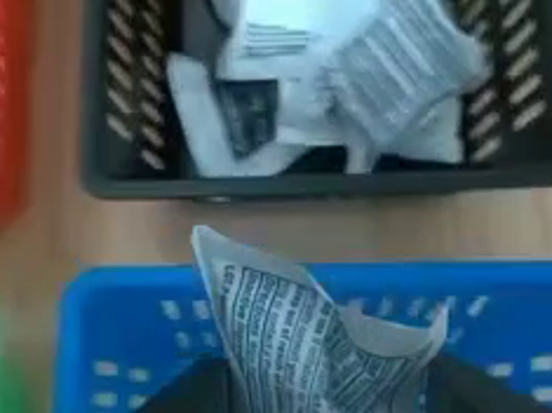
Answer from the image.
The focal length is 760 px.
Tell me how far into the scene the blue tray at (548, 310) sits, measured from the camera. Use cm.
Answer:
16.6 centimeters.
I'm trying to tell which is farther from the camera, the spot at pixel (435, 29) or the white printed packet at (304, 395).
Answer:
The spot at pixel (435, 29) lies farther out.
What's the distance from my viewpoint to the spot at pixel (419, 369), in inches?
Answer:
About 4.1 inches.
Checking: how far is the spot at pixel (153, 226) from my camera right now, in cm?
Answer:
I'd estimate 22.2 centimeters.
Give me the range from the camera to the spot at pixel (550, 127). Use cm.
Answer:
About 17.6 centimeters.
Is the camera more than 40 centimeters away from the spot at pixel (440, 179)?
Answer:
no
